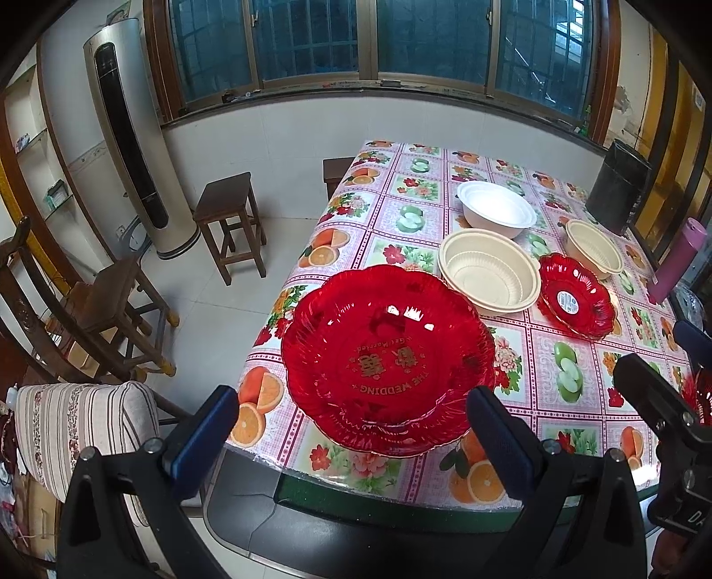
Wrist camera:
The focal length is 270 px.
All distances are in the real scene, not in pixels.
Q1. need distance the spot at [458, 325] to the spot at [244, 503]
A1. ~0.283 m

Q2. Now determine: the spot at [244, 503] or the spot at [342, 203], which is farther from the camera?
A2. the spot at [342, 203]

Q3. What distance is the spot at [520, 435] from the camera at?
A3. ~0.069 m

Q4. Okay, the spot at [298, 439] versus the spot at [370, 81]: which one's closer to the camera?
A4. the spot at [298, 439]

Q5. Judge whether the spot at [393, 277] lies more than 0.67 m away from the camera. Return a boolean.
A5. false

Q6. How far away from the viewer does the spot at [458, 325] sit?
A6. ~0.276 m

